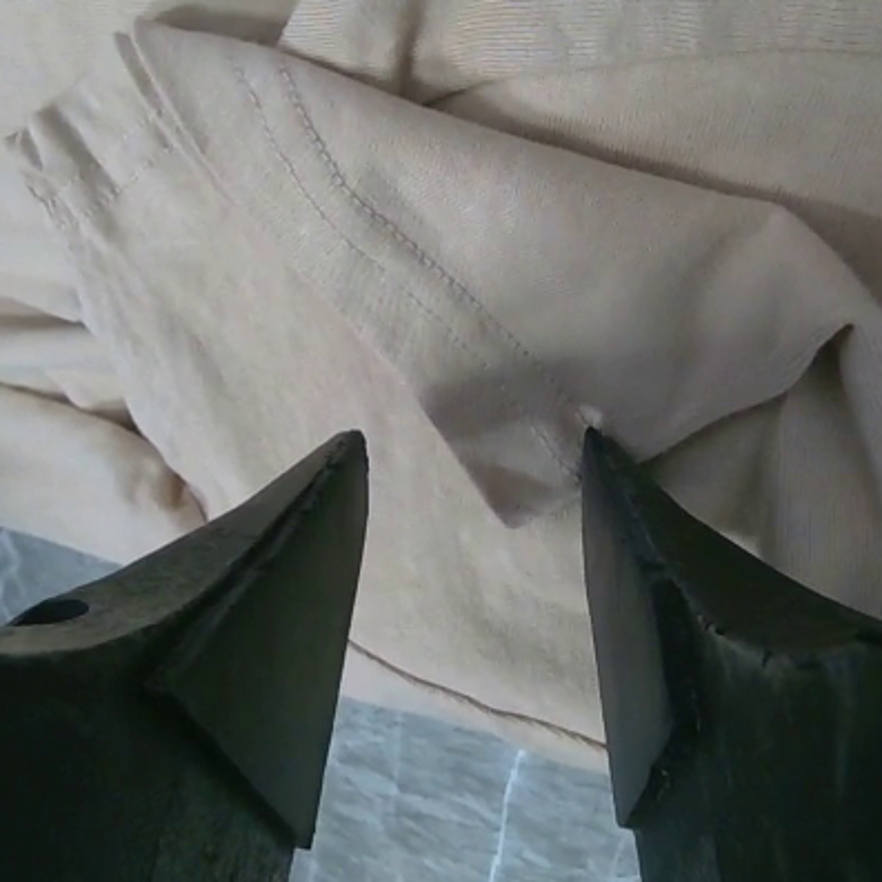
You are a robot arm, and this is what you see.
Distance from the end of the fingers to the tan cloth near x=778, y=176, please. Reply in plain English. The straight-line distance between the gripper tips and the tan cloth is 6.7cm.
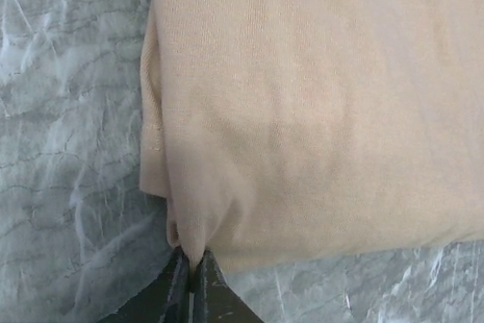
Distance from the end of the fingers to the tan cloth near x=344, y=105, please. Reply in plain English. The straight-line distance between the gripper tips and the tan cloth is 8.6cm.
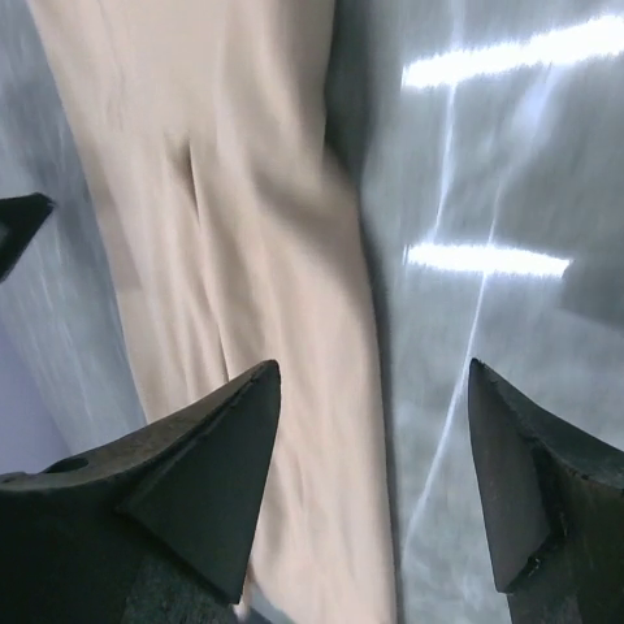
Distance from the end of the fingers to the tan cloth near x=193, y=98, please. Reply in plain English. The straight-line distance between the gripper tips and the tan cloth is 15.4cm.
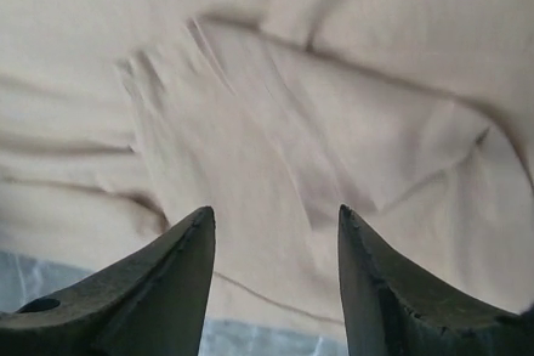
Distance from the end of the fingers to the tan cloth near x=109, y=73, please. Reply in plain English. The straight-line distance between the gripper tips and the tan cloth is 16.8cm.
